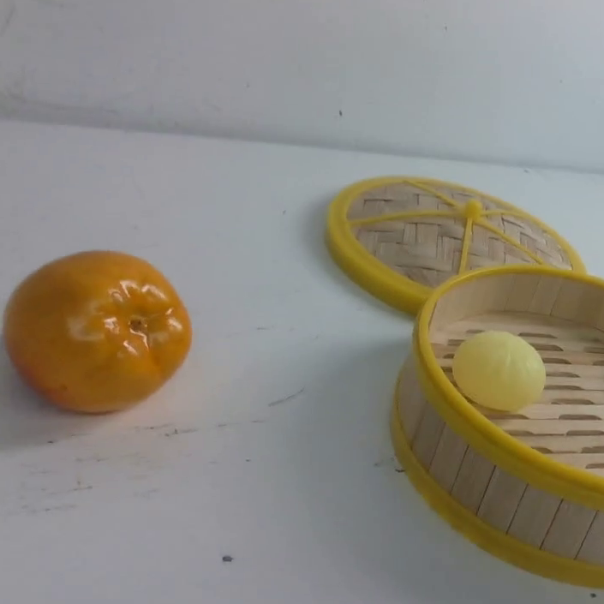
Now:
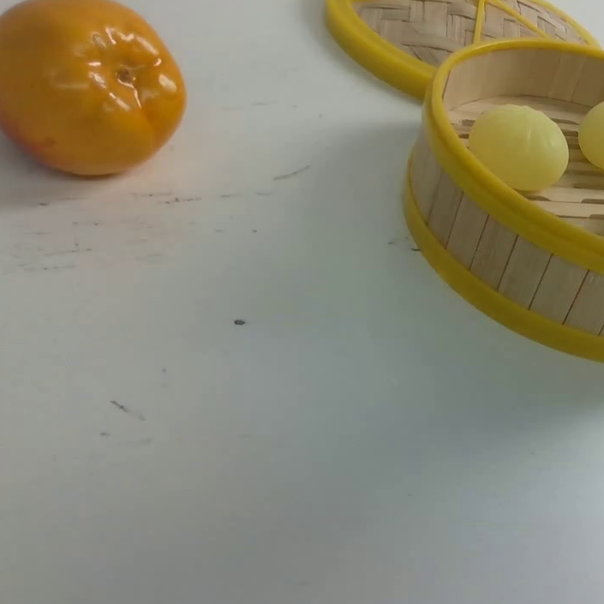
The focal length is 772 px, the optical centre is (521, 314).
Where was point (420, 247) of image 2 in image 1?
[404, 468]
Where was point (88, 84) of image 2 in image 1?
[104, 334]
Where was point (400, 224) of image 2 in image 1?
[386, 444]
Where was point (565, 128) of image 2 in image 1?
[544, 342]
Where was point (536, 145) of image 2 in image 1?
[514, 370]
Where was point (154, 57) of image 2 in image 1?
[166, 306]
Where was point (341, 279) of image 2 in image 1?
[327, 506]
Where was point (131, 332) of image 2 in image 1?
[122, 574]
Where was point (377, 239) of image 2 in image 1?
[363, 461]
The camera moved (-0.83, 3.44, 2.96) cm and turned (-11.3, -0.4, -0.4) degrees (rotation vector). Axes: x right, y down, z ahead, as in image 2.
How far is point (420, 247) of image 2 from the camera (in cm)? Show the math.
Same point in image 1: (404, 468)
Lens distortion: small
Corrected for the turn = (404, 468) rotated by (11.3, 0.4, 0.4) degrees = (411, 313)
Parallax in y = 313 - 247 = 66 px
Pixels from centre = 313 - 314 = -1 px
Depth = (focal length · move down - pixels from centre · move ahead) / parallax = (772 · 3.44 - (-1) · 2.96) / 66 = (2655.68 - (-2.96)) / 66 = 2658.64 / 66 = 40.3 cm
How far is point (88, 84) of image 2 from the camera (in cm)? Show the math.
Same point in image 1: (104, 334)
Lens distortion: small
Corrected for the turn = (104, 334) rotated by (11.3, 0.4, 0.4) degrees = (105, 178)
Parallax in y = 178 - 84 = 94 px
Pixels from centre = 178 - 314 = -136 px
Depth = (focal length · move down - pixels from centre · move ahead) / parallax = (772 · 3.44 - (-136) · 2.96) / 94 = (2655.68 - (-402.56)) / 94 = 3058.24 / 94 = 32.5 cm
